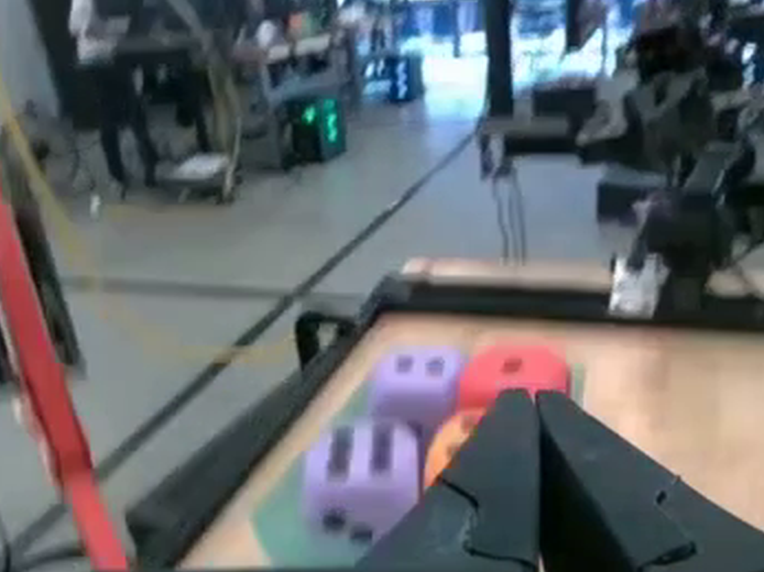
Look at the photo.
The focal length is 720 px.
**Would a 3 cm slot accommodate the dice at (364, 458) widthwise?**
no

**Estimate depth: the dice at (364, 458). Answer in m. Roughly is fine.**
~0.48 m

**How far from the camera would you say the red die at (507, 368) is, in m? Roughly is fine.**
~0.56 m

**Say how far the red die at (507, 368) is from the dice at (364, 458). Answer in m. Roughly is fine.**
~0.14 m

